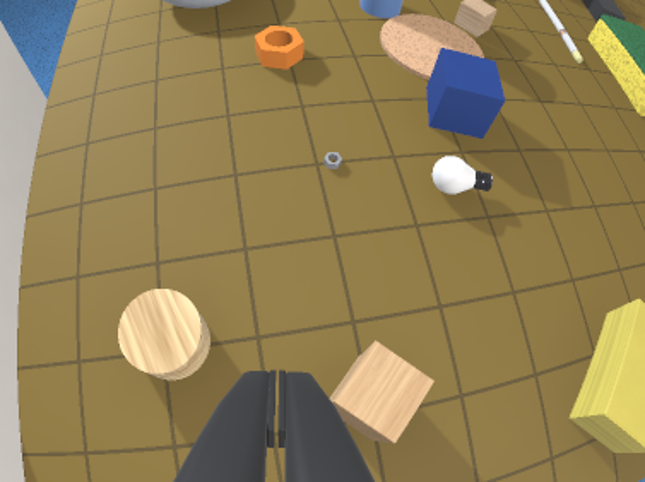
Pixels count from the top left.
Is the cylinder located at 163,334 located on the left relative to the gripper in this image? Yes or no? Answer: yes
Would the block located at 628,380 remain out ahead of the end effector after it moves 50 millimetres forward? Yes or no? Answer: no
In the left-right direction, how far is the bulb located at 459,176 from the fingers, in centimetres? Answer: Roughly 10.5 centimetres right for the bulb located at 459,176.
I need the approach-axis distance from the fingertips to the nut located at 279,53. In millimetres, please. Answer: Around 201 millimetres to go.
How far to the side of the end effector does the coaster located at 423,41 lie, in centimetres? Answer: Close to 11.6 centimetres right.
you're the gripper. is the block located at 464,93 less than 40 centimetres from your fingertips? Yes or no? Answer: yes
